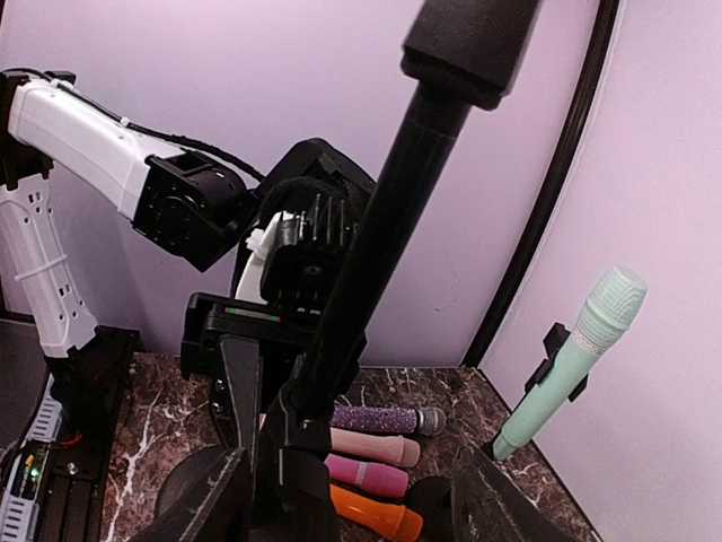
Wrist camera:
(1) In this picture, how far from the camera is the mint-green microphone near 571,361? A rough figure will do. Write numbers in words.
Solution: Eleven inches.
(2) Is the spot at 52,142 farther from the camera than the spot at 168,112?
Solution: No.
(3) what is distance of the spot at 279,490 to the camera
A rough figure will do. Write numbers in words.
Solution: Four inches.
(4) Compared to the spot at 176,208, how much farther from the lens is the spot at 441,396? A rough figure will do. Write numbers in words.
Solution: Eighteen inches.
